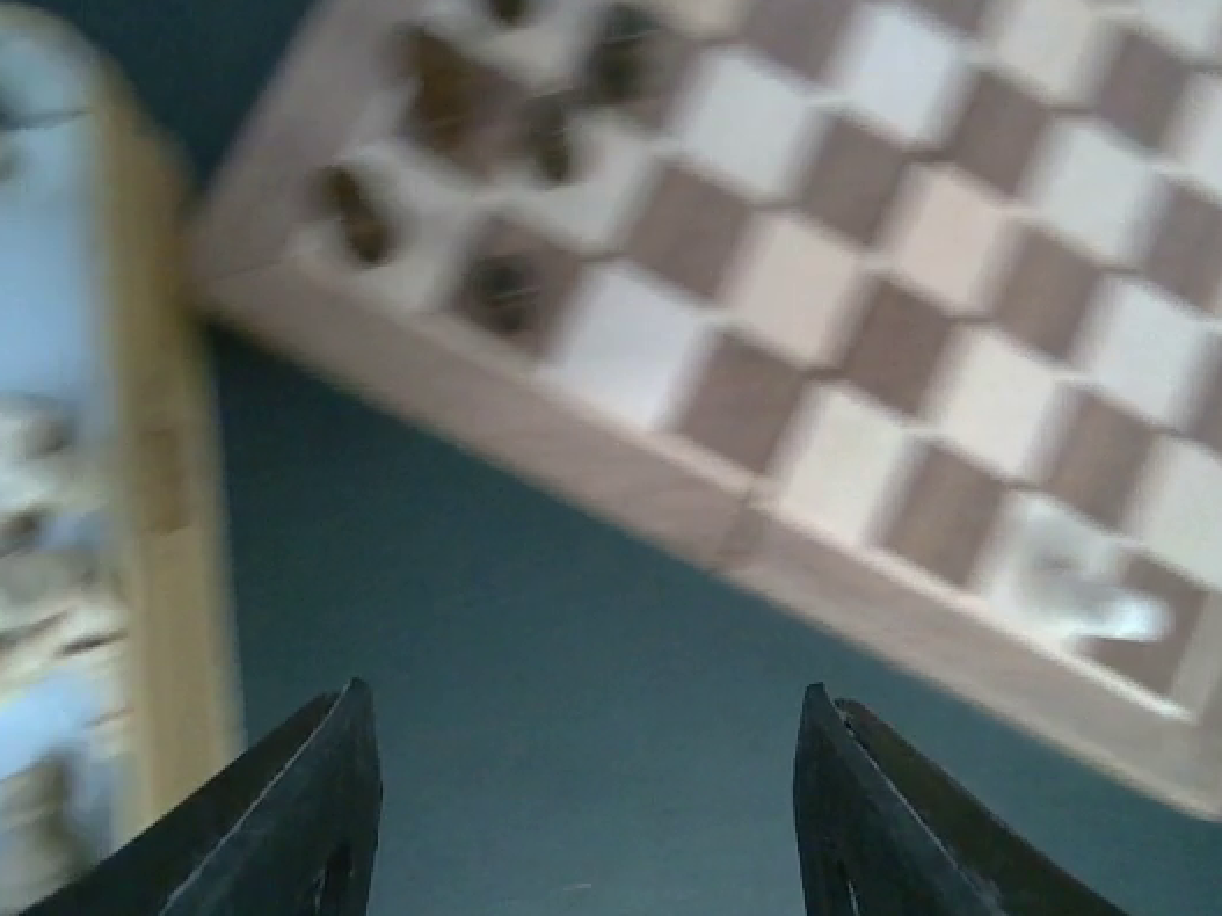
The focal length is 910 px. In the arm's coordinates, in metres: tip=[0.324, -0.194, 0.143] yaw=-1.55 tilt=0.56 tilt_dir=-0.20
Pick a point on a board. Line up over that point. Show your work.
Board: at (924, 309)
Going straight down, the gripper lands at: (520, 613)
Gap right in the picture ≈ 0.096 m
Gap up in the picture ≈ 0.075 m
Picture right, in the arm's axes = (cos(yaw), sin(yaw)) = (cos(-1.55), sin(-1.55)) = (0.021, -1.000)
Picture up, in the arm's axes = (-sin(yaw), cos(yaw)) = (1.000, 0.021)
Move = gap right × picture right + gap up × picture up = 0.096 × (0.021, -1.000) + 0.075 × (1.000, 0.021) = (0.077, -0.094) m
Target = tip + move = (0.324, -0.194) + (0.077, -0.094) = (0.401, -0.288) m
Distance to move = √(0.077² + (-0.094)²) = 0.122 m
Lined up already (within 0.02 m)? 0.122 ≥ 0.02, so no
